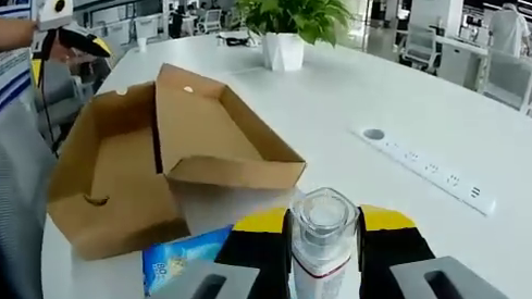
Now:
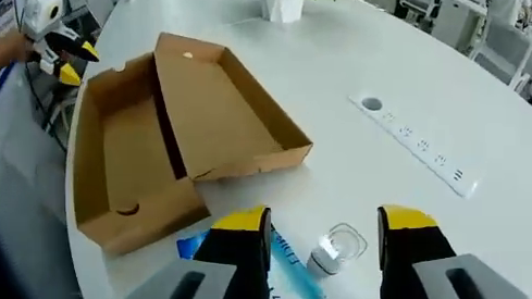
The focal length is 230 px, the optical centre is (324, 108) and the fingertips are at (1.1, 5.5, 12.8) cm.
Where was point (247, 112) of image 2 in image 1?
[241, 139]
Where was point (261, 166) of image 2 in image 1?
[249, 181]
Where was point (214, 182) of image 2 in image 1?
[197, 193]
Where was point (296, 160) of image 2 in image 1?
[288, 182]
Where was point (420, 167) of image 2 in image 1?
[431, 189]
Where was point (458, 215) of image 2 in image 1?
[479, 233]
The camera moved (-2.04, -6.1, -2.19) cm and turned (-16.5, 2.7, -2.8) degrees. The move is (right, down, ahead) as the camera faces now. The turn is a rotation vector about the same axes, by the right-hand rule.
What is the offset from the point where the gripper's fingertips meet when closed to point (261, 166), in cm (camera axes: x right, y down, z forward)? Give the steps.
Match in image 1: (249, 181)
Lens distortion: small
Without the rotation = (249, 181) rotated by (16.5, -2.7, 2.8) degrees = (239, 109)
Shift in y = 109 − 166 = -57 px
Pixels from centre = 109 − 108 = 1 px
Depth = (focal length × move down − pixels from centre × move ahead) ÷ shift = (230 × (-6.1) − 1 × (-2.19)) ÷ (-57) = (-1403 − (-2.19)) ÷ (-57) = -1400.81 ÷ (-57) = 24.6 cm
Right of the camera ≈ -7.1 cm
Down from the camera ≈ 6.6 cm
Offset = (right, down, depth) − fingertips = (-7.1, 6.6, 24.6) − (1.1, 5.5, 12.8) = (-8.2, 1.1, 11.8) cm
Would the fingertips close on that exact spot? no
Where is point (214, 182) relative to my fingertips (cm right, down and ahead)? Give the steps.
Match in image 1: (197, 193)
Lens distortion: too large to triangulate
Depth by eye ≈ 27.3 cm
Right of the camera ≈ -14.7 cm
Down from the camera ≈ 10.0 cm
Offset = (right, down, depth) − fingertips = (-14.7, 10.0, 27.3) − (1.1, 5.5, 12.8) = (-15.8, 4.5, 14.5) cm
Would the fingertips close on that exact spot? no
